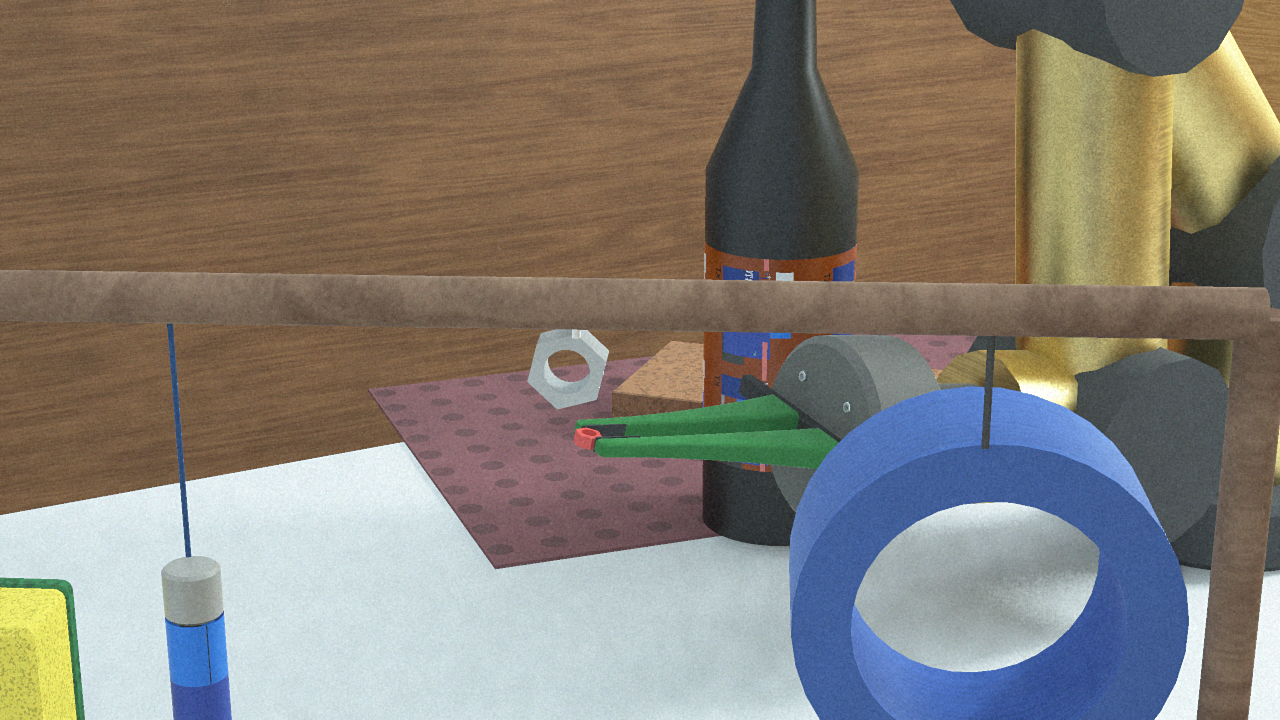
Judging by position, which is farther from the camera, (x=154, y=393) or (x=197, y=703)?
(x=154, y=393)

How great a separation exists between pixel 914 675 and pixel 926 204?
46.06 inches

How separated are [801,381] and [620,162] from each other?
740 millimetres

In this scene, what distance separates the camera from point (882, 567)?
96.9cm

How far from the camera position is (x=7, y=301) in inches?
20.48

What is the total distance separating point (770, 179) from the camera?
93.2 centimetres

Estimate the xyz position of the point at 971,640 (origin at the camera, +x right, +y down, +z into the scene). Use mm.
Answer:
(151, 128, 892)

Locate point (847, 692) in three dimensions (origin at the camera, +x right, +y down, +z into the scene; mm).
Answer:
(58, 94, 550)

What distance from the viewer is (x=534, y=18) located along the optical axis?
149.1 centimetres

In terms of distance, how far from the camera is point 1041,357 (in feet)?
2.914

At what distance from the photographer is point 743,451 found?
2.616ft

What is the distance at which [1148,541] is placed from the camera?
530 mm

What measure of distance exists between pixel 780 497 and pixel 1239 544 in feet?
1.534

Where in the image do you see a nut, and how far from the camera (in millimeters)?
[586,438], 775 millimeters

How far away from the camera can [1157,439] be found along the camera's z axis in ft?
2.875

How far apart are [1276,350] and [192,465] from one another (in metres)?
1.077

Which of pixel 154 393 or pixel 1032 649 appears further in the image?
pixel 154 393

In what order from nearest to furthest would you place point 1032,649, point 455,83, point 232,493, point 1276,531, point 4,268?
point 1032,649, point 1276,531, point 232,493, point 4,268, point 455,83
